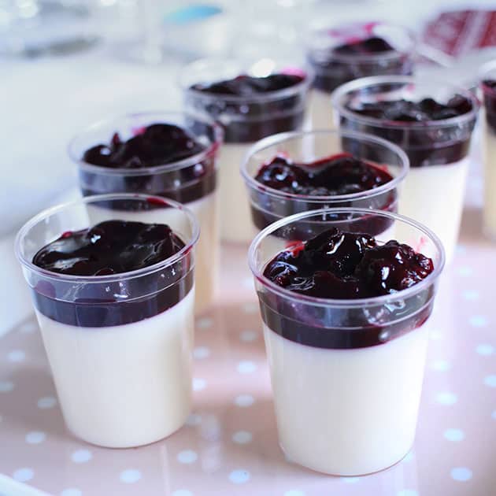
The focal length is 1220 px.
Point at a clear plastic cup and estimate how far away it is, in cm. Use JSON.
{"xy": [346, 354], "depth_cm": 40.0}
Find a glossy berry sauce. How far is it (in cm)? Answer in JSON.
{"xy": [346, 281], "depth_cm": 40.0}
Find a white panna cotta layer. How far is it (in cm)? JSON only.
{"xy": [347, 401], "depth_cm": 40.9}
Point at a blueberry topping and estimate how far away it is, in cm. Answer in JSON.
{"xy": [347, 267], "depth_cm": 41.4}
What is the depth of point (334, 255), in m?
0.416
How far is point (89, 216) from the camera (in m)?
0.488
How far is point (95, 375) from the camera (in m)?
0.434
